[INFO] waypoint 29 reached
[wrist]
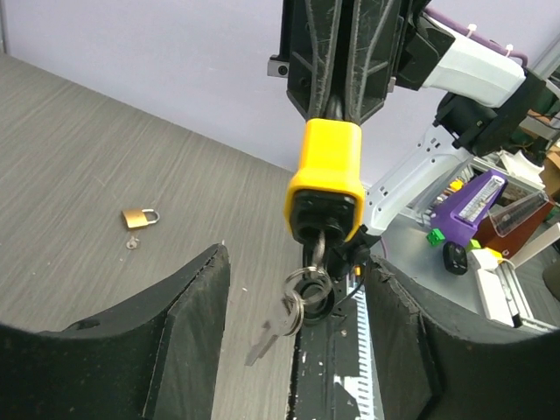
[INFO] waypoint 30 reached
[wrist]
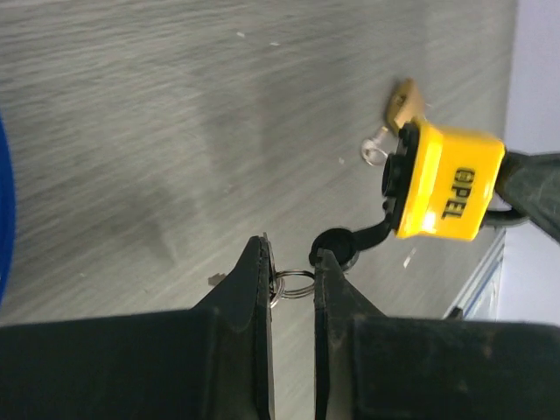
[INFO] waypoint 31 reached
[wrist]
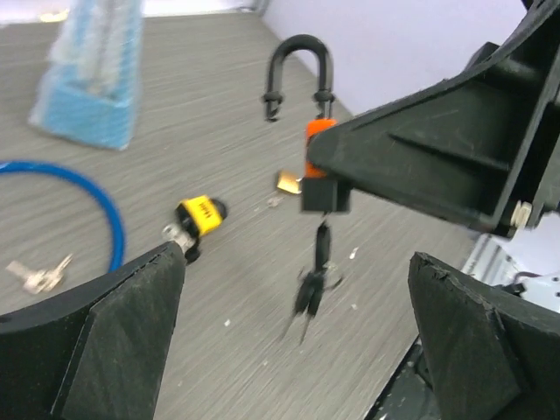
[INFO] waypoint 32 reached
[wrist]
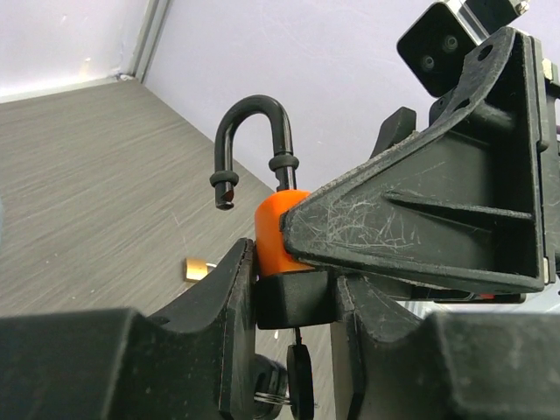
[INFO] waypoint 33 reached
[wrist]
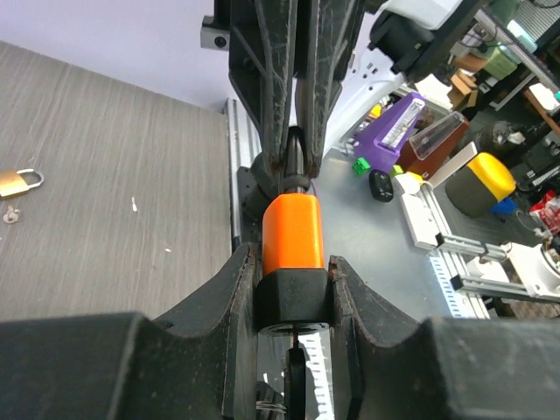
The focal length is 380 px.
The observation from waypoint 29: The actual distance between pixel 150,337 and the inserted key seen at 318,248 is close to 9cm.
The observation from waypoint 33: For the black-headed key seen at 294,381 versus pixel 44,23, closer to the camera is the black-headed key seen at 294,381.
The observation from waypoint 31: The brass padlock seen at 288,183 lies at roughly 59cm from the camera.
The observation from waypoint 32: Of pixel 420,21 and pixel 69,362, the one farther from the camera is pixel 420,21.
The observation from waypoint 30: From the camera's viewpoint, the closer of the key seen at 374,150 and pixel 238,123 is pixel 238,123.
